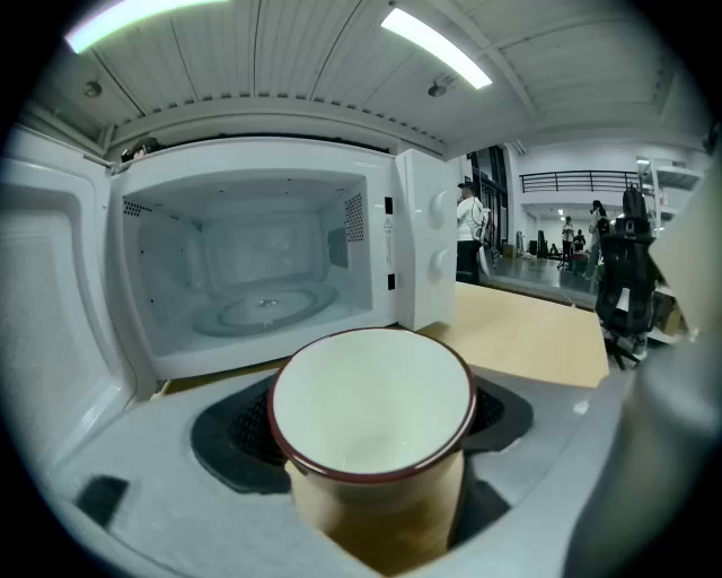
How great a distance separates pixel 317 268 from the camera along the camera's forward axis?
0.44 metres

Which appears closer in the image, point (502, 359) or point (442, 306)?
point (502, 359)

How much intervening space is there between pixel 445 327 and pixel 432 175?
9.07 inches

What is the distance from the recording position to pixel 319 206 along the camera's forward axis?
33.1 cm

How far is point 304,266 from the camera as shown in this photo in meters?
0.42

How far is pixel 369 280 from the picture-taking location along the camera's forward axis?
22.9 cm

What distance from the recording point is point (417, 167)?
0.615 feet

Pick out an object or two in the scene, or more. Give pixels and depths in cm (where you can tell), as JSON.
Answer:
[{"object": "cup", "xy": [368, 395]}, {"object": "white microwave", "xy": [260, 271], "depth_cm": 37.9}, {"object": "glass turntable", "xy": [264, 307]}]

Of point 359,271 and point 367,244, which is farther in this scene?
point 359,271

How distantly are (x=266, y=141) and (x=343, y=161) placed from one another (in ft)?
0.29

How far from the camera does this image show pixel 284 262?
402 mm

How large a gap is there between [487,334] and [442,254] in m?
0.14

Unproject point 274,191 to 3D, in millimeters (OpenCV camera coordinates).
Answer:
(-122, -134, 202)

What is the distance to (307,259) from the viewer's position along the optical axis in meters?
0.42

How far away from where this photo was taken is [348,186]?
8.65 inches

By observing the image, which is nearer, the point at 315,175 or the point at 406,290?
the point at 315,175

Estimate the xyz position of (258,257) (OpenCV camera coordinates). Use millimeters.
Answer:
(-250, -73, 371)

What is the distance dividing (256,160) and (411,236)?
0.649ft
